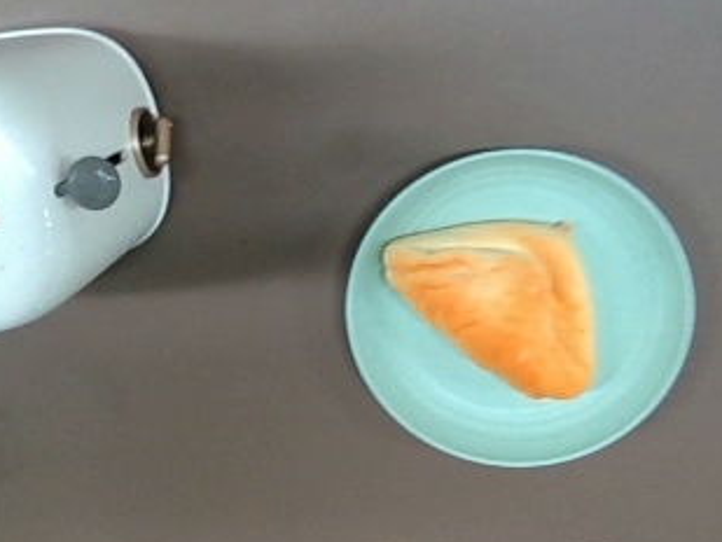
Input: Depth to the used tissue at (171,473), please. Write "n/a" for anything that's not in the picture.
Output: n/a
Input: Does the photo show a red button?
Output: no
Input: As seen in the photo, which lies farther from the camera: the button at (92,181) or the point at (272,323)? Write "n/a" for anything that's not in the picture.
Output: the point at (272,323)
